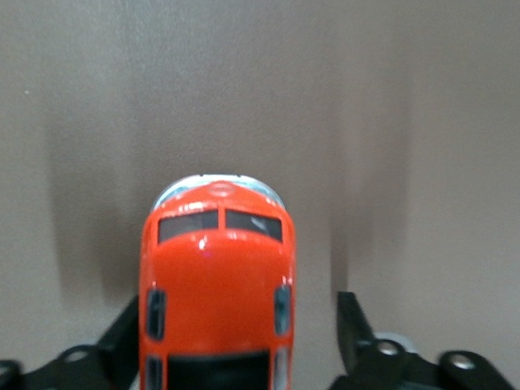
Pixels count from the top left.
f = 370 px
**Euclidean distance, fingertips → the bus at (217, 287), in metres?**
~0.068 metres

